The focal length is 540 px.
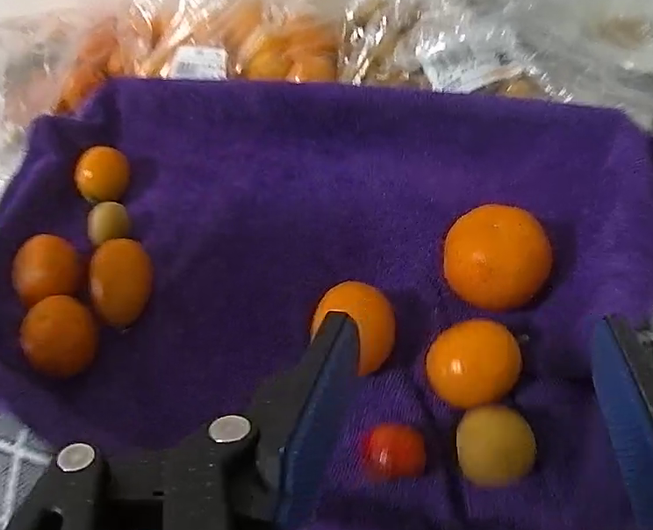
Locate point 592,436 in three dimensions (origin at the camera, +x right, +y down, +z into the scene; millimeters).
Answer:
(84, 60, 159)

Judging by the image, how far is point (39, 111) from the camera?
34.6cm

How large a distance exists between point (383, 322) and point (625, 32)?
0.751ft

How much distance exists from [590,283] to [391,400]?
0.284ft

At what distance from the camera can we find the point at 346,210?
0.859 feet

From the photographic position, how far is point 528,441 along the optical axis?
0.16 metres

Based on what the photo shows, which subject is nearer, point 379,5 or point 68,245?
point 68,245

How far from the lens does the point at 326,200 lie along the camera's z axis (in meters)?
0.27

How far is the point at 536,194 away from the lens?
23.0 cm

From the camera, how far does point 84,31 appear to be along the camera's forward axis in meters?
0.38

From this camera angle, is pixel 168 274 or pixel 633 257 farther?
pixel 168 274

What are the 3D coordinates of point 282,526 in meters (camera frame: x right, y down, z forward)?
(-0.009, 0.038, 0.073)

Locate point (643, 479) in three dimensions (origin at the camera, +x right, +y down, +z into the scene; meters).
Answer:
(0.046, 0.035, 0.069)

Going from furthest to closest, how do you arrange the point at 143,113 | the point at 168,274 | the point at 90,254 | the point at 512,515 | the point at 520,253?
the point at 143,113 > the point at 90,254 > the point at 168,274 > the point at 520,253 > the point at 512,515

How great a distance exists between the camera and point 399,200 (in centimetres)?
25.7

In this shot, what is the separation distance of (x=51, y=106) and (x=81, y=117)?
0.04 m

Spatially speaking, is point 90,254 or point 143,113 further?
point 143,113

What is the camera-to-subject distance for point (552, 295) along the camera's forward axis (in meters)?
0.20

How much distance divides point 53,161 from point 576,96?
0.31m

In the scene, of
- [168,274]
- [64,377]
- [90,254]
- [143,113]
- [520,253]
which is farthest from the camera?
[143,113]

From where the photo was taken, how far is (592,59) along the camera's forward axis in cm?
25.3

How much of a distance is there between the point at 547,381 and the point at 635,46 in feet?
0.70
